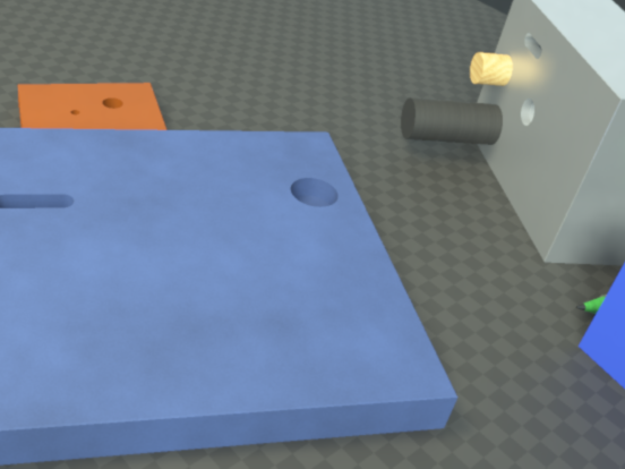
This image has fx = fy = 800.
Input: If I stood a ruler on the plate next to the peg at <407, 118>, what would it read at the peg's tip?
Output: 6 centimeters
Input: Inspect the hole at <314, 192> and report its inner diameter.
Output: 3 centimeters
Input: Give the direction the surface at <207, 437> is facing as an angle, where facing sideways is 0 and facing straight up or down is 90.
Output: 0°
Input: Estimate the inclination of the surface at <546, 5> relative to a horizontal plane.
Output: 1°
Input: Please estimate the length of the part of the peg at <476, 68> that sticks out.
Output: 2 centimeters
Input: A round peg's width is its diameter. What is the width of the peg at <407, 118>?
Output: 3 centimeters
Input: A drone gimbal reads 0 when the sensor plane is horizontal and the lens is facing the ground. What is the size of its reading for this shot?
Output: 52°
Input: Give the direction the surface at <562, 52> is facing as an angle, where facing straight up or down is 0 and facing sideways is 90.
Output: 90°
